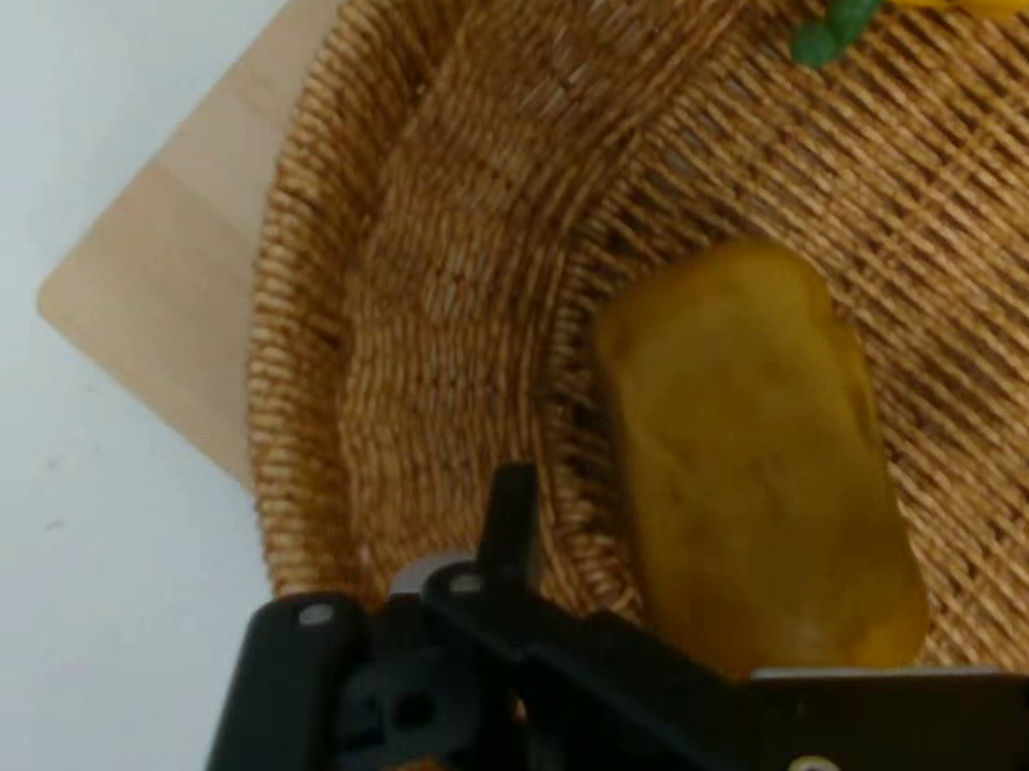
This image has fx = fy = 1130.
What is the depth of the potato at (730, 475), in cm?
21.2
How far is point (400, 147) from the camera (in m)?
0.21
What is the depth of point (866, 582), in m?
0.20
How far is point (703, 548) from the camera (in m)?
0.21
